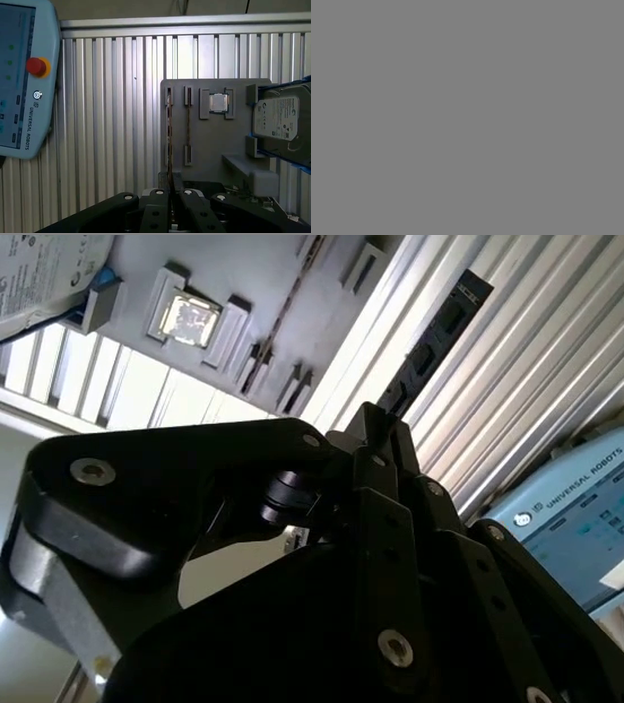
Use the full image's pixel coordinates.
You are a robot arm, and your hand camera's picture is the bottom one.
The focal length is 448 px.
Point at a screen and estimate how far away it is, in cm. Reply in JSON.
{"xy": [596, 519], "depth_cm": 43.2}
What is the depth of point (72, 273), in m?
0.266
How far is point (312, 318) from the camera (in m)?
0.339
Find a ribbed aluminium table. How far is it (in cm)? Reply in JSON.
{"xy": [541, 350], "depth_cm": 36.6}
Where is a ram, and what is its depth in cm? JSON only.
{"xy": [440, 326], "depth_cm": 14.3}
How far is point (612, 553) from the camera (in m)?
0.459
